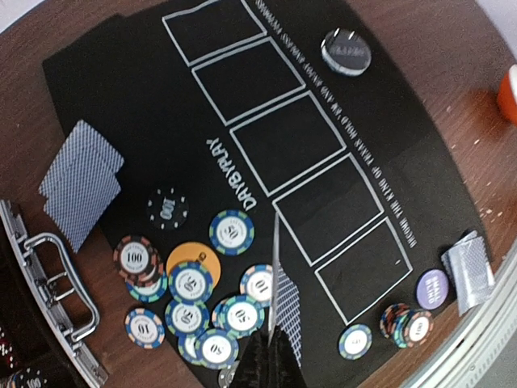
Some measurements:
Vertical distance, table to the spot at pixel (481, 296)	3 cm.
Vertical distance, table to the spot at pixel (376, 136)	0 cm.
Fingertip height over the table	15 cm.
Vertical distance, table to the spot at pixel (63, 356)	3 cm.
